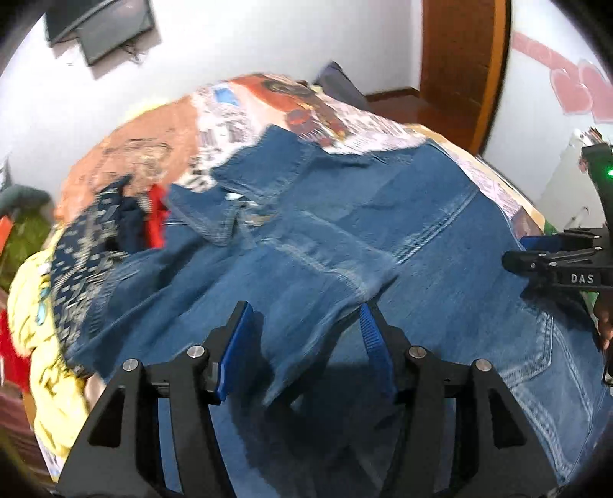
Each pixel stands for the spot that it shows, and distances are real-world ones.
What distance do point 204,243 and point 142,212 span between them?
15.3cm

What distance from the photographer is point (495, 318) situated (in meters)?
0.13

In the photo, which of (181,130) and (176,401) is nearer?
(176,401)

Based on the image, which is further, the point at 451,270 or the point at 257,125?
the point at 257,125

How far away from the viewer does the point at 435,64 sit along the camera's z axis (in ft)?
4.02

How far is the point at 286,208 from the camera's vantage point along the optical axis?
0.778 ft

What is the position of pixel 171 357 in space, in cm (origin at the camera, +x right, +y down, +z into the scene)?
(-11.3, 9.2, 15.6)

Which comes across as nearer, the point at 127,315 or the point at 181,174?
the point at 127,315

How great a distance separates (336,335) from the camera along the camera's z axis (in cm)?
14.1

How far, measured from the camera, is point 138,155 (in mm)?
403

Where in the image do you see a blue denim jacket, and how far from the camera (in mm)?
[441,245], 176 mm

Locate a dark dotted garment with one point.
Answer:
[84,245]

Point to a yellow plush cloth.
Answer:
(35,307)

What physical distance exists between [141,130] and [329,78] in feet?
3.75

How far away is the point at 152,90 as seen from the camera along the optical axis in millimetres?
824

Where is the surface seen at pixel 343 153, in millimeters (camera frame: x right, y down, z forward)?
(50, -127, 298)

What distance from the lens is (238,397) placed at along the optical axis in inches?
4.68

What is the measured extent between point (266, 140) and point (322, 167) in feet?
0.26

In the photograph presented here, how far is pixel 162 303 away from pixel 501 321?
0.28m

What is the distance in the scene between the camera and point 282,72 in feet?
3.70
